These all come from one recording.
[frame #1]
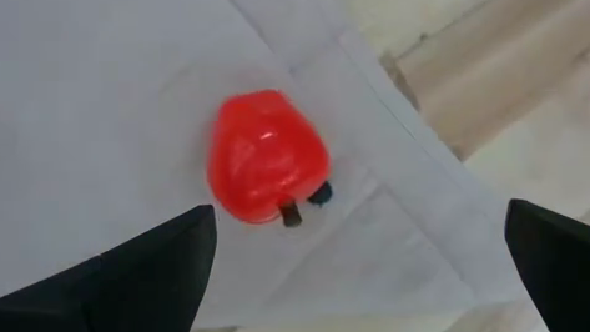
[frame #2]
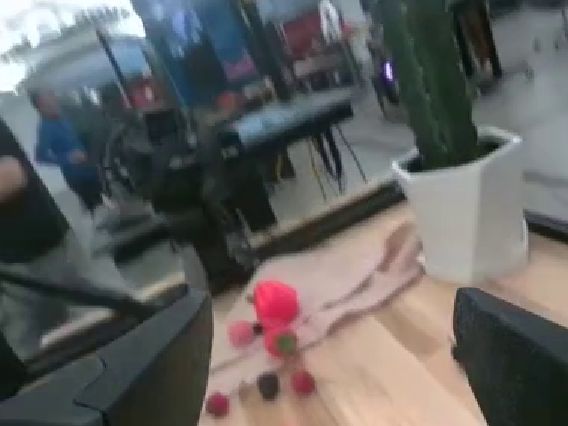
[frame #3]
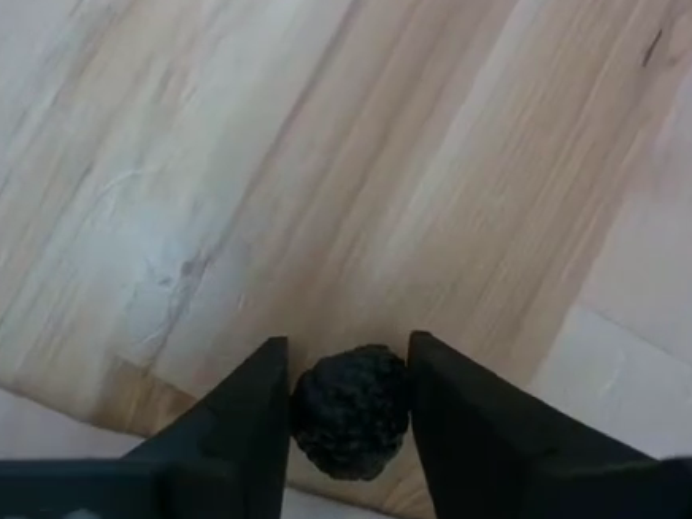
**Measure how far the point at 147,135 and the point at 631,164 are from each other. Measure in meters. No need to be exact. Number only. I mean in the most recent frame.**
0.11

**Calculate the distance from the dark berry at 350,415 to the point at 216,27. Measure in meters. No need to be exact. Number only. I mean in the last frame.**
0.09

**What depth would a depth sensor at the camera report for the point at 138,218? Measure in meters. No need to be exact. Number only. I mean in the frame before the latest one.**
1.21

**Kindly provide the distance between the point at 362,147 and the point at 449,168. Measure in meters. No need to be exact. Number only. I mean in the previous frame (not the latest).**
4.42

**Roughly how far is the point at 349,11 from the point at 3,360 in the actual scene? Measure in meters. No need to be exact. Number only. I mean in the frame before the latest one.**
4.51

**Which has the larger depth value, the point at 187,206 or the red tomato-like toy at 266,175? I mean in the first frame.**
point at 187,206

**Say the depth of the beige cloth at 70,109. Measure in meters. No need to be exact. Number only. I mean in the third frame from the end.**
0.20

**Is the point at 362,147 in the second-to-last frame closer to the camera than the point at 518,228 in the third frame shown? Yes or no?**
no

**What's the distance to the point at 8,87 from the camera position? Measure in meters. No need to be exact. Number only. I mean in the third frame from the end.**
0.19

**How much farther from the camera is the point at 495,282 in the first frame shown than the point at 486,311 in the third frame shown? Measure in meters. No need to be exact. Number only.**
0.14

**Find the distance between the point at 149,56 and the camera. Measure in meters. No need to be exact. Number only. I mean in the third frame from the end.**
0.20

